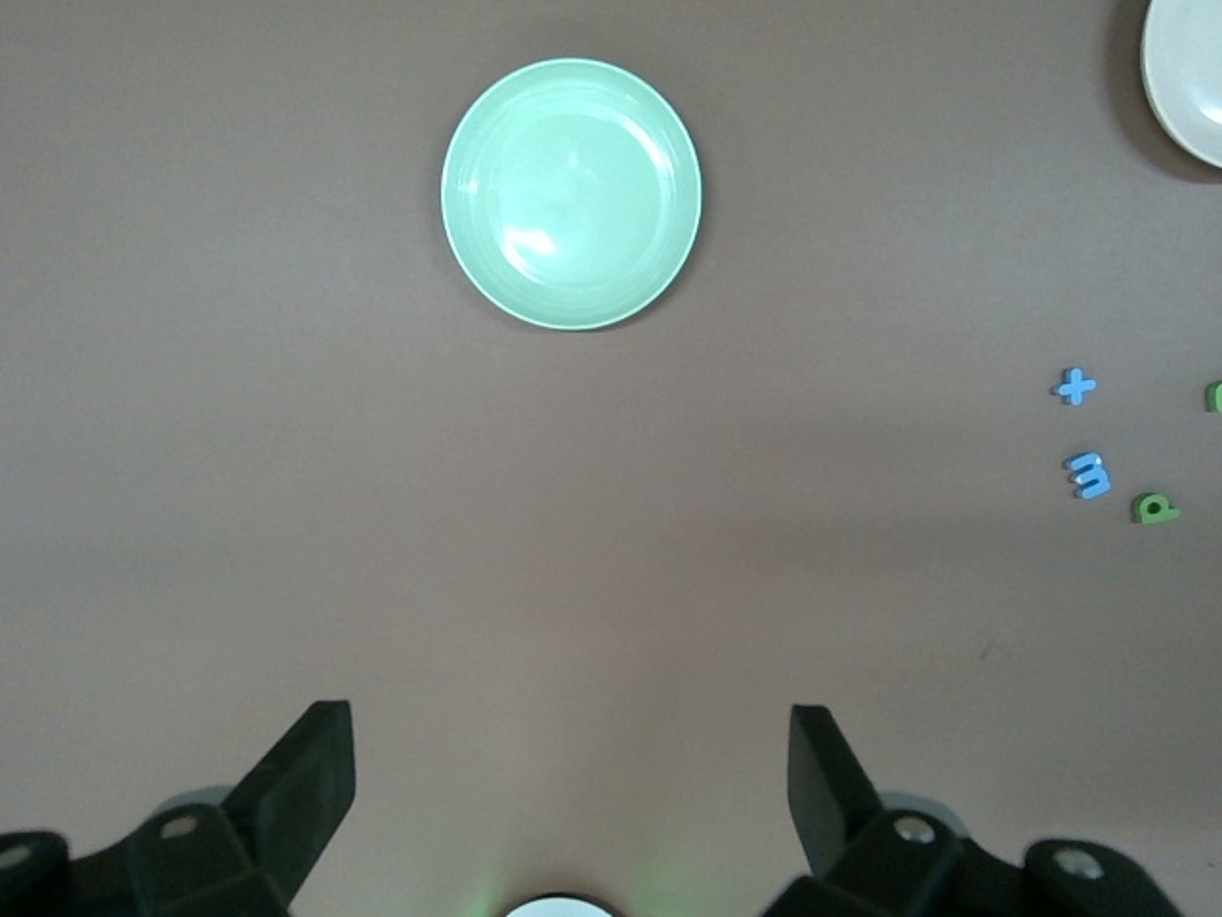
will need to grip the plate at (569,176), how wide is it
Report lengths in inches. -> 7.9 inches
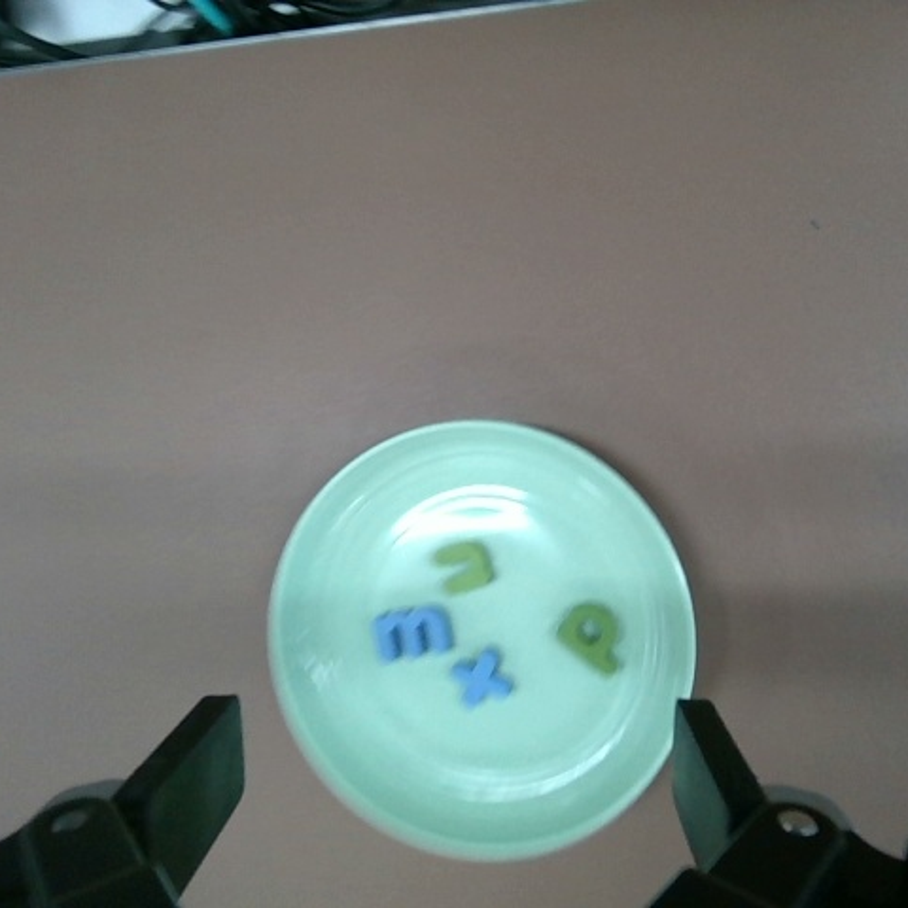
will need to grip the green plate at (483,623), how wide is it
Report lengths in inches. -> 7.8 inches
